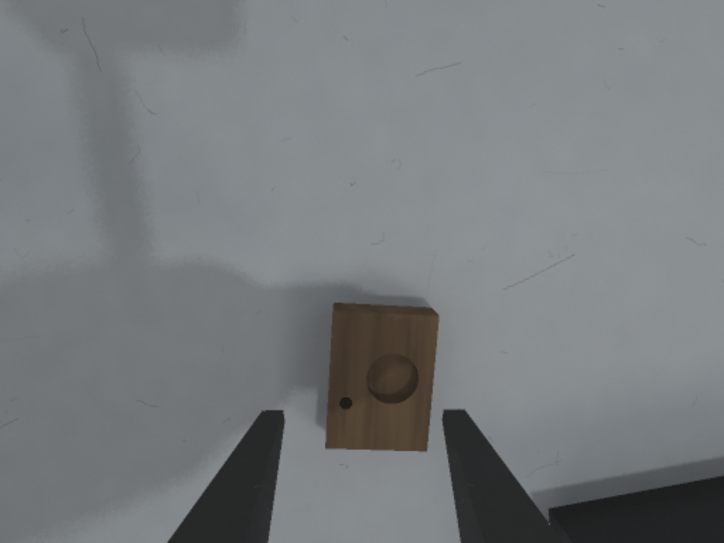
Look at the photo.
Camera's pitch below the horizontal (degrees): 82
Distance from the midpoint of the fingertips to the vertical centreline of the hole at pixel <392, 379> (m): 0.016
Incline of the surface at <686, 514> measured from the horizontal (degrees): 90
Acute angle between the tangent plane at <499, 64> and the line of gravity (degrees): 90
